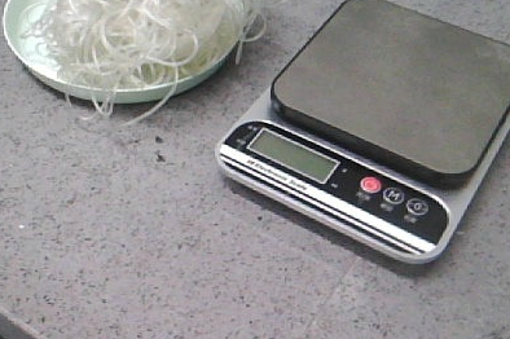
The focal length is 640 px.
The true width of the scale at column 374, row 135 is 14 cm.
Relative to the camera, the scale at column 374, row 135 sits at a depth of 39 cm.
